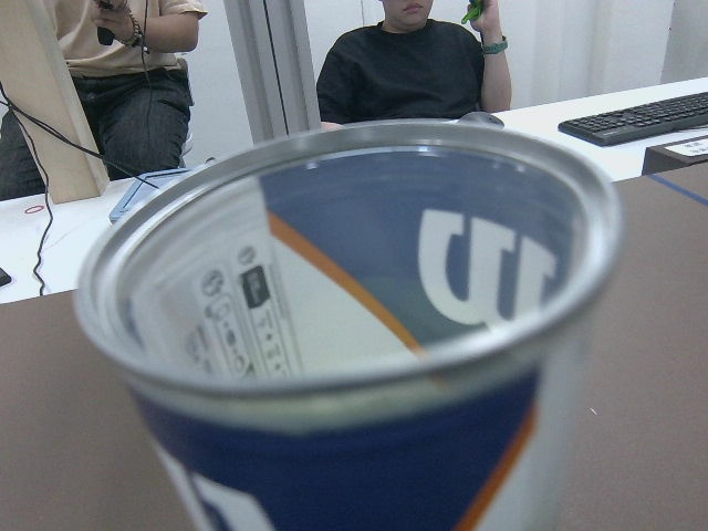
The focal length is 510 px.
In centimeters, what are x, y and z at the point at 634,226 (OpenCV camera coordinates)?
(26.6, -3.9, 48.7)

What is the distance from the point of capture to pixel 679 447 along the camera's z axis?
0.913ft

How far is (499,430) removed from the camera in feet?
0.40

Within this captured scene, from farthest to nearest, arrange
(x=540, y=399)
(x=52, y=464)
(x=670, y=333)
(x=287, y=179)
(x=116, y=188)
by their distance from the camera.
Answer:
(x=116, y=188)
(x=670, y=333)
(x=52, y=464)
(x=287, y=179)
(x=540, y=399)

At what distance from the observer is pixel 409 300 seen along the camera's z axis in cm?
18.3

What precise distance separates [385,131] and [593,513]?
214 millimetres

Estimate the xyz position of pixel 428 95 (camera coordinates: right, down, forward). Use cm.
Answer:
(21.0, -48.5, 144.8)

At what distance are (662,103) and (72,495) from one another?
126.1 centimetres

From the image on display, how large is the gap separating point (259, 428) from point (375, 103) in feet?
4.80

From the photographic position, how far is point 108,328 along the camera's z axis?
16.8cm

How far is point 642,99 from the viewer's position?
1203mm

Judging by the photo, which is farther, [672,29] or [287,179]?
[672,29]

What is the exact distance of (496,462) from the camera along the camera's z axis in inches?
4.87

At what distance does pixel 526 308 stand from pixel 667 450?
0.16 metres

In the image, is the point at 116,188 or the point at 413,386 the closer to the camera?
the point at 413,386

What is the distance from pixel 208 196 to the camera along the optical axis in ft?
0.53

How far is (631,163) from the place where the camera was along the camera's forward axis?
0.88m

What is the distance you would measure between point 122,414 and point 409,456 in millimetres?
305

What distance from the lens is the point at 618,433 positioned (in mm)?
291

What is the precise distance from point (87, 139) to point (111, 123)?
0.24m

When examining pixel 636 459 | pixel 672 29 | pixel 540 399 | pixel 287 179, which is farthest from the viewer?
pixel 672 29

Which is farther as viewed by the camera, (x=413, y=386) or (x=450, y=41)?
(x=450, y=41)

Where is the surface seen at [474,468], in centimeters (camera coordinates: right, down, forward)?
(2.7, 4.6, 11.8)
